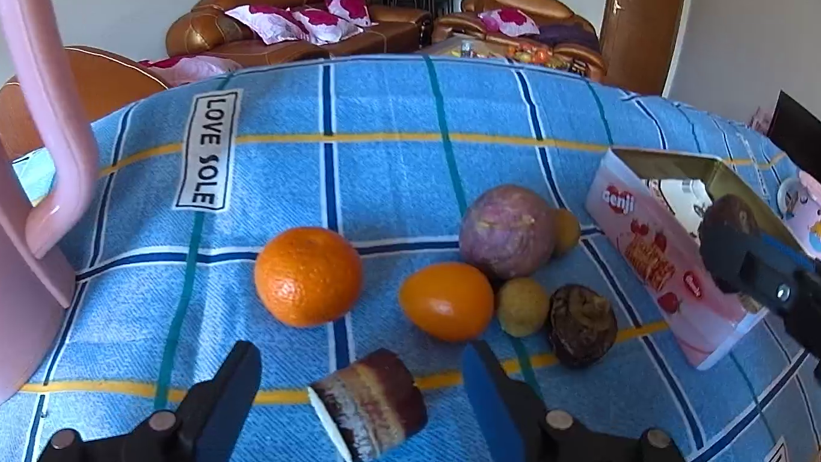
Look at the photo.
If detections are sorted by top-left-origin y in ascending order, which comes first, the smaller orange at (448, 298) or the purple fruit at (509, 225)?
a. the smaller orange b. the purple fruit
b
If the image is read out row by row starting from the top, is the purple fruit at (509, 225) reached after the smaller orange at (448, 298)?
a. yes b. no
b
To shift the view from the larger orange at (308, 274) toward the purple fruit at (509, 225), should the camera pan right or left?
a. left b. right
b
